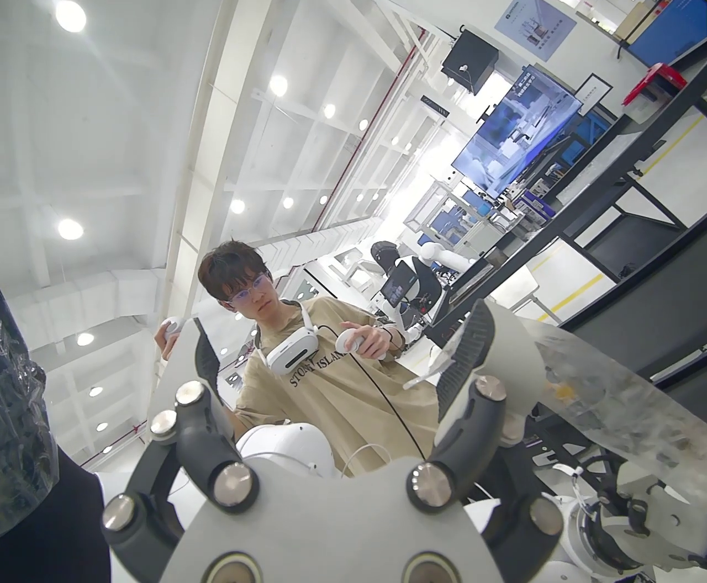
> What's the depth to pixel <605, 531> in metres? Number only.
0.206
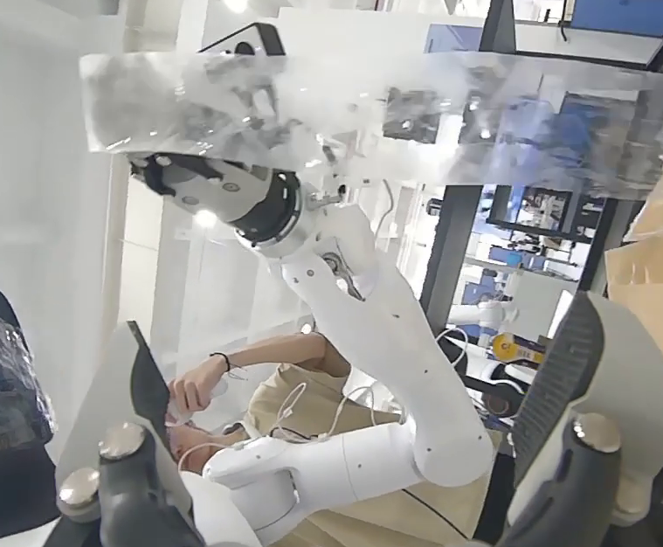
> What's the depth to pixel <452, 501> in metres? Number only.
0.724
